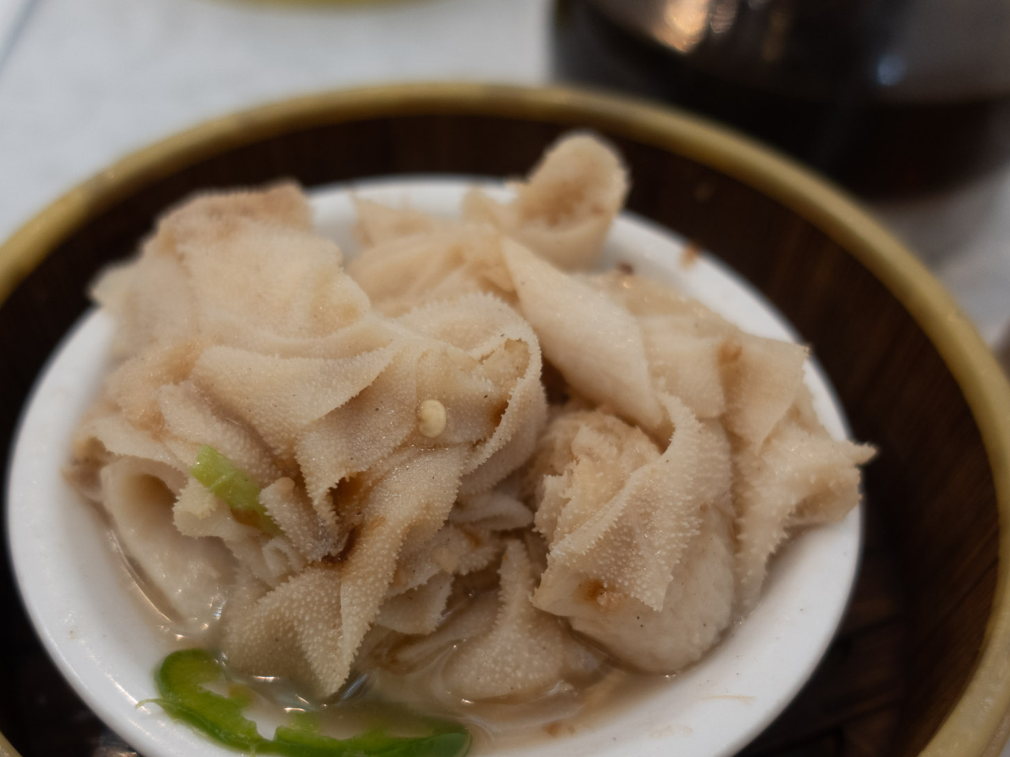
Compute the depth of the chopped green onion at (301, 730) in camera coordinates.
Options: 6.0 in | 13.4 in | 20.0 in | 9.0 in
6.0 in
